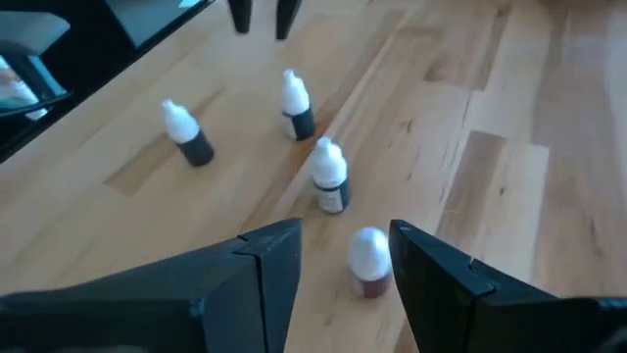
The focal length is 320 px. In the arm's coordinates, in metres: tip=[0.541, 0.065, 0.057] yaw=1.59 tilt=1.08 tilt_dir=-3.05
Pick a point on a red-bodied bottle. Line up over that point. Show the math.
Red-bodied bottle: pixel (371, 260)
Where the gripper would land: (355, 269)
Gap right in the image ≈ 0.007 m
Gap up in the image ≈ 0.002 m
Image right, in the arm's axes = (cos(yaw), sin(yaw)) = (cos(1.59), sin(1.59)) = (-0.019, 1.000)
Image up, in the arm's axes = (-sin(yaw), cos(yaw)) = (-1.000, -0.019)
Move = gap right × image right + gap up × image up = 0.007 × (-0.019, 1.000) + 0.002 × (-1.000, -0.019) = (-0.002, 0.007) m
New position = tip + move = (0.541, 0.065) + (-0.002, 0.007) = (0.539, 0.072) m
Distance to move = √((-0.002)² + 0.007²) = 0.007 m
Lined up before the move (within 0.02 m)? 0.007 < 0.02, so yes
